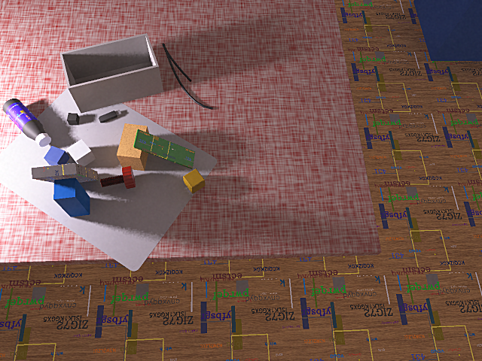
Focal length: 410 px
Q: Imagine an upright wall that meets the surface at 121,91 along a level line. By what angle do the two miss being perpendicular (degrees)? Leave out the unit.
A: 90
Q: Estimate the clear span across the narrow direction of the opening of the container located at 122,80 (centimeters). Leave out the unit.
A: 9
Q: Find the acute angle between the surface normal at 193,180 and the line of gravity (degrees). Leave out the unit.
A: 1
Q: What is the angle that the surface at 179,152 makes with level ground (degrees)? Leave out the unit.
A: 31
